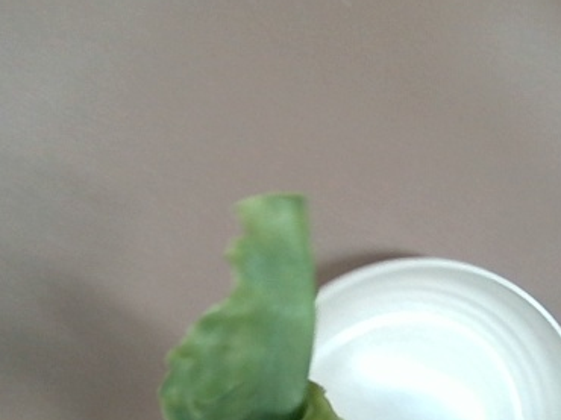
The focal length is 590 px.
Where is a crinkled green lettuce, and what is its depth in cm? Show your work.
Location: (237, 387)
Endpoints: (161, 399), (308, 367)
Apparent size = sqrt((308 - 161)^2 + (399 - 367)^2) = 150 px
Real size: about 3.9 cm
Depth = focal length * real size / apparent size = 590 * 3.9 / 150 = 15.3 cm
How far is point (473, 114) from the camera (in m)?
0.315
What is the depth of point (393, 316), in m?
0.296
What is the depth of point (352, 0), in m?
0.298
